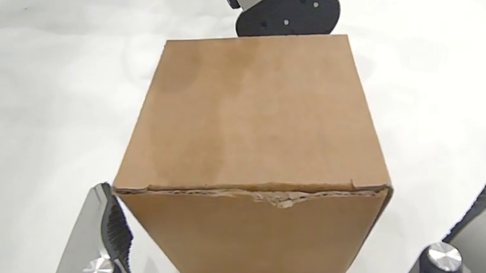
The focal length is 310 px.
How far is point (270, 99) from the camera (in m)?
0.10
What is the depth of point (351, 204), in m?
0.09
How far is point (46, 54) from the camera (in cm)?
28.6
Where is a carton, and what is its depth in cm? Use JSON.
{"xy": [254, 132], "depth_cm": 9.4}
